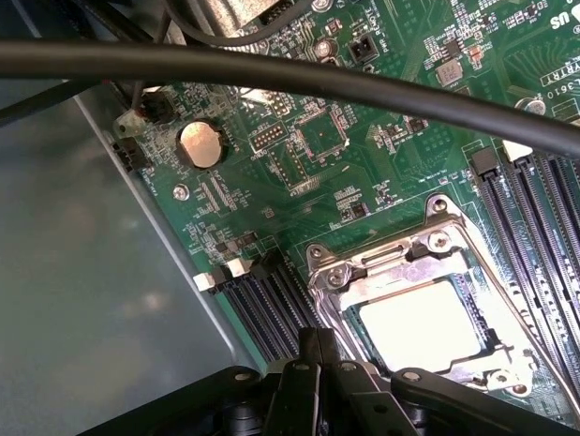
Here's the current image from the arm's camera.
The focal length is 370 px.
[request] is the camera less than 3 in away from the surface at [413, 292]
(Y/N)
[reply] N
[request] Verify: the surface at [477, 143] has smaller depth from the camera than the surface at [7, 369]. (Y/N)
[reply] N
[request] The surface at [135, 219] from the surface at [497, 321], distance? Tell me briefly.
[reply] 6.5 in or so.
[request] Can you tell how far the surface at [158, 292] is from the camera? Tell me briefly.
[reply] Roughly 6.6 in.
